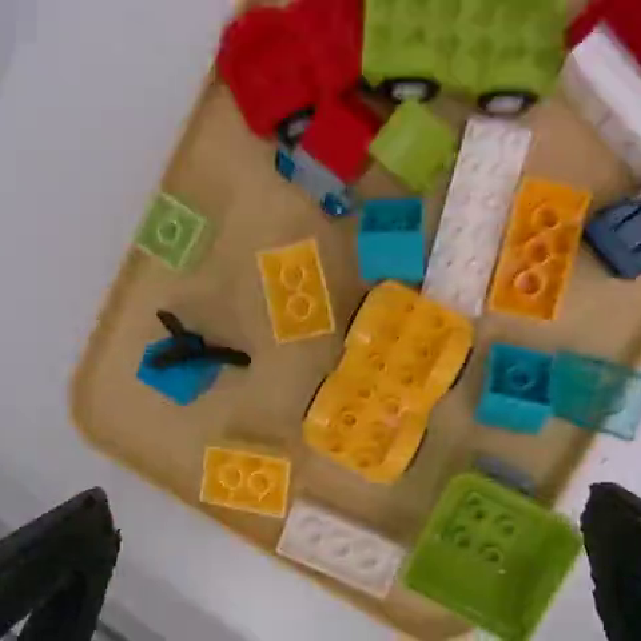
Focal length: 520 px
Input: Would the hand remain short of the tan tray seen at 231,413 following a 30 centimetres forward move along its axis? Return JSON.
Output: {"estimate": false}
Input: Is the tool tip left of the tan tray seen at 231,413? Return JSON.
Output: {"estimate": false}
